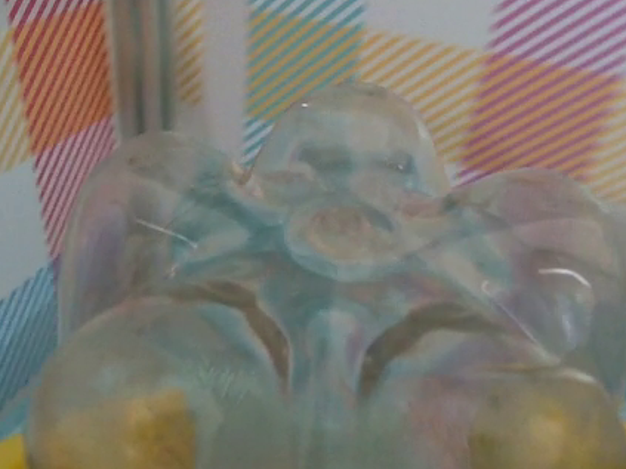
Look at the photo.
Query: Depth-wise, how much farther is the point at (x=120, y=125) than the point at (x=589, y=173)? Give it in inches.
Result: 2.4
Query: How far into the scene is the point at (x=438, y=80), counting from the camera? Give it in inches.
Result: 15.9
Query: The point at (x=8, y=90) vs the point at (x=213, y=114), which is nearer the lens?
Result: point at (x=8, y=90)
